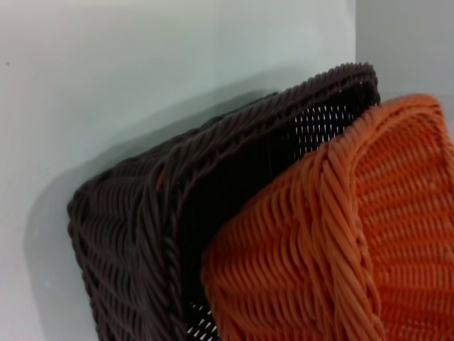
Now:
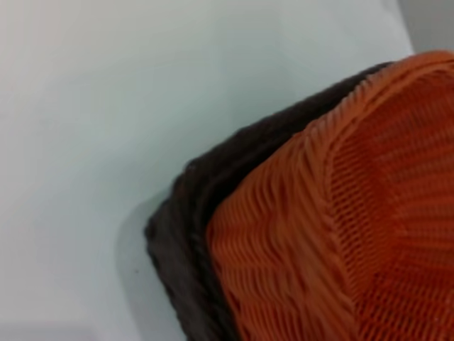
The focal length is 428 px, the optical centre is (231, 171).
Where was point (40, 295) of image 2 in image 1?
[21, 269]
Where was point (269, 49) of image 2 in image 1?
[262, 43]
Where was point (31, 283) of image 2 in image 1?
[14, 256]
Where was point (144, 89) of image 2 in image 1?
[154, 62]
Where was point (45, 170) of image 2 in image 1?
[48, 134]
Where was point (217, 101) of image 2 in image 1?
[212, 86]
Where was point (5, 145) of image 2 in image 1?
[12, 99]
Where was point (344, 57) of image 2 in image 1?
[313, 64]
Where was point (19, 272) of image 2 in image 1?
[4, 243]
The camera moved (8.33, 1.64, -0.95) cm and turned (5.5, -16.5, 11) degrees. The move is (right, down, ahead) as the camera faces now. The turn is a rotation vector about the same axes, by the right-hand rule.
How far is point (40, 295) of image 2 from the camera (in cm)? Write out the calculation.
Match in image 1: (21, 269)
Lens distortion: small
Corrected for the turn = (21, 269) rotated by (-5.5, 16.5, -11) degrees = (178, 328)
Disparity in x = 178 − 40 = 138 px
Pixels from centre = 178 − 231 = -53 px
Depth = (focal length × move right − pixels from centre × move ahead) / disparity = (428 × 8.33 − (-53) × (-0.95)) / 138 = (3565.24 − 50.35) / 138 = 3514.89 / 138 = 25.5 cm
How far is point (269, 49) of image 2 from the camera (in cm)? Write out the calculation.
Match in image 1: (262, 43)
Lens distortion: small
Corrected for the turn = (262, 43) rotated by (-5.5, 16.5, -11) degrees = (366, 65)
Disparity in x = 366 − 269 = 97 px
Pixels from centre = 366 − 231 = 135 px
Depth = (focal length × move right − pixels from centre × move ahead) / disparity = (428 × 8.33 − 135 × (-0.95)) / 97 = (3565.24 − (-128.25)) / 97 = 3693.49 / 97 = 38.1 cm
